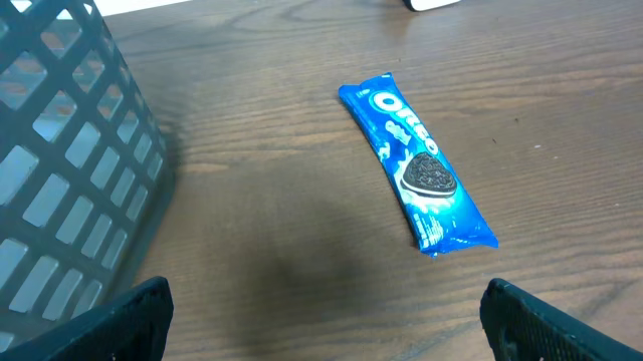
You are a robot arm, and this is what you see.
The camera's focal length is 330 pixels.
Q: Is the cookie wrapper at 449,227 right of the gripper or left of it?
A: Right.
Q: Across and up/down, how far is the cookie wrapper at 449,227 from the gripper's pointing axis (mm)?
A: 94 mm right, then 65 mm down.
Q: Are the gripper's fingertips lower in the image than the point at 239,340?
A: No.
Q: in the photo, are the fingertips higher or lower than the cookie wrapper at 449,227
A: Lower.
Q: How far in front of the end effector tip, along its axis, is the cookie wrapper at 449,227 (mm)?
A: Approx. 131 mm.
